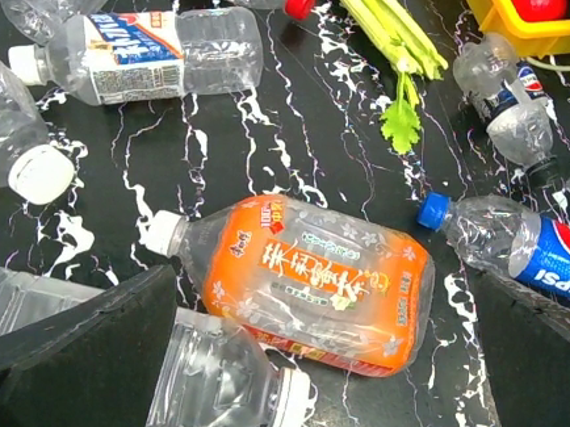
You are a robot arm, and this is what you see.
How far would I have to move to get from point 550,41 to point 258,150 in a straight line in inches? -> 13.3
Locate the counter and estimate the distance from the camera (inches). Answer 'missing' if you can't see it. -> 301,116, 19.0 inches
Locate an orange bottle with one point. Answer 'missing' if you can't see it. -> 307,280
